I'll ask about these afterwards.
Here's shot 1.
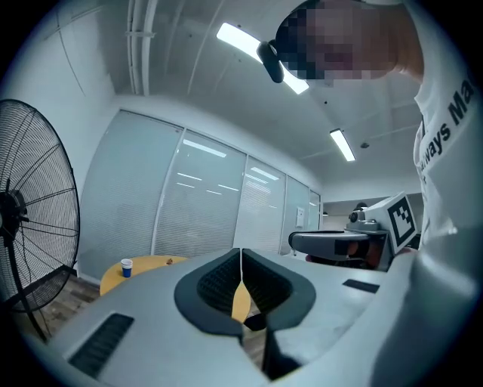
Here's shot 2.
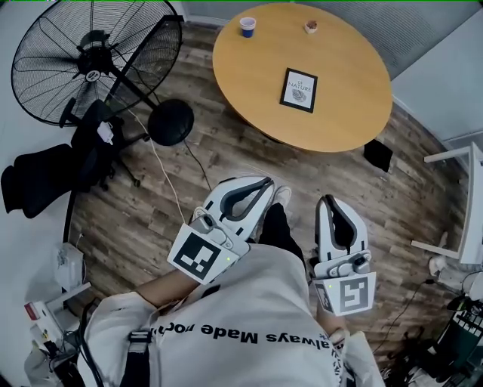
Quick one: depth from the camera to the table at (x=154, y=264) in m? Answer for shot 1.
0.74
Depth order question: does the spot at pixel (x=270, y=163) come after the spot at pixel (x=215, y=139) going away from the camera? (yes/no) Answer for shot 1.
Yes
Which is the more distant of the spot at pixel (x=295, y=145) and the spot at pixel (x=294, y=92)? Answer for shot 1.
spot at pixel (x=295, y=145)
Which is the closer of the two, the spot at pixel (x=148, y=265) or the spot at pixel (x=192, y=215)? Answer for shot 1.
spot at pixel (x=148, y=265)
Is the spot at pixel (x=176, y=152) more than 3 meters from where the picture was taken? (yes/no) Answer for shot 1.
No
